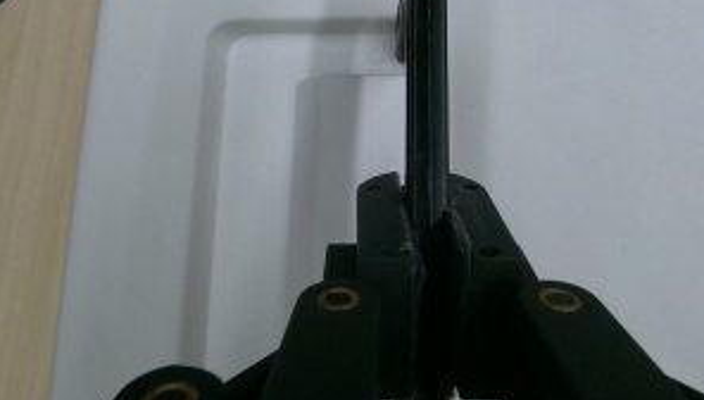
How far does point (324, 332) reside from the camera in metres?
0.066

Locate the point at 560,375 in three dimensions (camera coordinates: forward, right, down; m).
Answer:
(0.059, 0.024, 0.020)

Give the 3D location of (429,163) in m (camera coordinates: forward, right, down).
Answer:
(0.096, 0.015, -0.007)

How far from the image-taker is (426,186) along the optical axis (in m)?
0.096

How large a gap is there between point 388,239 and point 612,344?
3.6 cm

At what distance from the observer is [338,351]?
0.063 m

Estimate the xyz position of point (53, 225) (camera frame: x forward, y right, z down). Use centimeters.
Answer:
(29.4, -16.6, 1.4)

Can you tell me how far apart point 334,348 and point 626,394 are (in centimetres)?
3.3

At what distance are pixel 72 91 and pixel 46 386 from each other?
0.536 ft

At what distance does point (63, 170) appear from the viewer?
29.8 centimetres

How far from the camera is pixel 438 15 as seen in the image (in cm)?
10.3

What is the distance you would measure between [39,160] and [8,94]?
0.151ft

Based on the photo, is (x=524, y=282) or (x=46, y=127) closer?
(x=524, y=282)

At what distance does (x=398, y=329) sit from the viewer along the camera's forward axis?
0.079 m

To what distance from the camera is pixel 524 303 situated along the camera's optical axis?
2.78 inches

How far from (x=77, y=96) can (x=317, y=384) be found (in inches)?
11.90

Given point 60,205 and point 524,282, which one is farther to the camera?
point 60,205

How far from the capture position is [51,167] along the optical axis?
298mm

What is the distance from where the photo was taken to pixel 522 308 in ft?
0.231

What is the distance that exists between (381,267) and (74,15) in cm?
31.2
